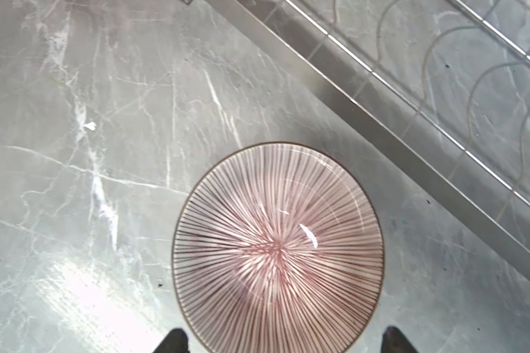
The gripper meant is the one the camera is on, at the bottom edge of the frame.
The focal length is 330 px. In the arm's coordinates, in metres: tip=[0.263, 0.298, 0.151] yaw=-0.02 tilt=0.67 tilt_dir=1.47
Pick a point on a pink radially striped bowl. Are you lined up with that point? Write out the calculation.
Pink radially striped bowl: at (277, 259)
Where the gripper would land if lowered straight down: (274, 282)
Gap right in the picture ≈ 0.003 m
Gap up in the picture ≈ 0.014 m
Picture right, in the arm's axes = (cos(yaw), sin(yaw)) = (cos(-0.02), sin(-0.02)) = (1.000, -0.020)
Picture up, in the arm's axes = (-sin(yaw), cos(yaw)) = (0.020, 1.000)
Move = gap right * picture right + gap up * picture up = 0.003 * (1.000, -0.020) + 0.014 * (0.020, 1.000) = (0.003, 0.014) m
Target = tip + move = (0.263, 0.298) + (0.003, 0.014) = (0.266, 0.312) m
Distance to move = sqrt(0.003^2 + 0.014^2) = 0.014 m
Lined up (within 0.02 m)? 0.014 < 0.02, so yes
